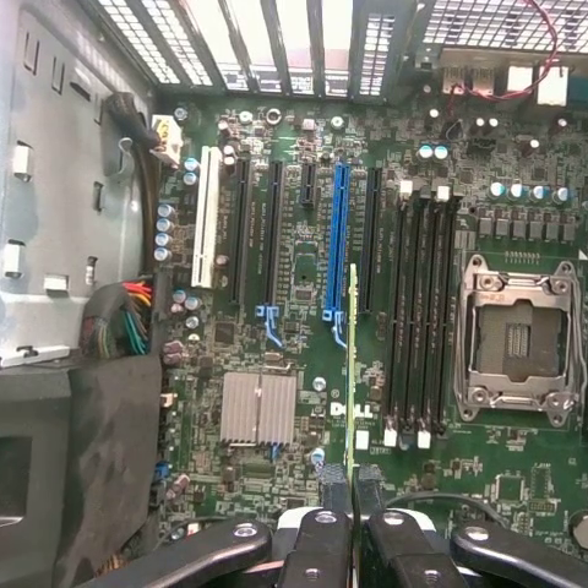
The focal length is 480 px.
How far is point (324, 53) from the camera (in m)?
0.253
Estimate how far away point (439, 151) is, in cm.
29.9
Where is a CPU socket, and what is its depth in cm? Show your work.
Location: (517, 324)
Endpoints: (515, 409), (520, 273)
Span in the image = √((520 - 515)² + (409 - 273)²) = 136 px
True span ≈ 8.4 cm
Depth = focal length × true span / span in the image = 480 × 8.4 / 136 = 29.6 cm
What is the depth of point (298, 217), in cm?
30.5
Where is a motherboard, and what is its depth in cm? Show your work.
Location: (406, 281)
Endpoints: (398, 494), (420, 94)
Span in the image = √((420 - 398)² + (494 - 94)²) = 401 px
True span ≈ 25.2 cm
Depth = focal length × true span / span in the image = 480 × 25.2 / 401 = 30.2 cm
